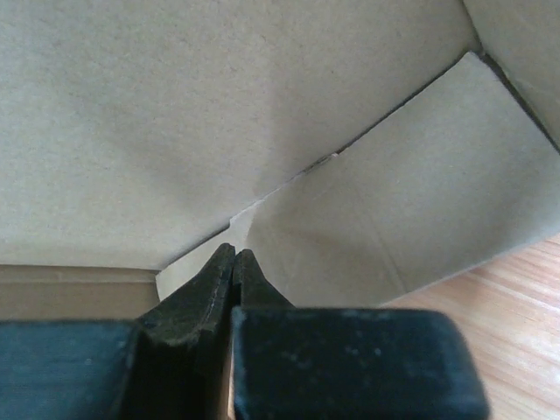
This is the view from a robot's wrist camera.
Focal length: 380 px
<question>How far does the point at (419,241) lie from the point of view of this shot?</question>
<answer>It's 127 mm away.</answer>
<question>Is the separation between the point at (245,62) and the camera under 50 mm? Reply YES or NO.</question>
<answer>NO</answer>
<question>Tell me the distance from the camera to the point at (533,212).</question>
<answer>About 113 mm from the camera.</answer>
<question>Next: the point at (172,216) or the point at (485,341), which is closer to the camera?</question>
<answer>The point at (485,341) sits closer.</answer>
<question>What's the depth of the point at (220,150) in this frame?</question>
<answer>Roughly 124 mm.</answer>
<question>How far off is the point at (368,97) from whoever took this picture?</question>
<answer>The depth is 126 mm.</answer>
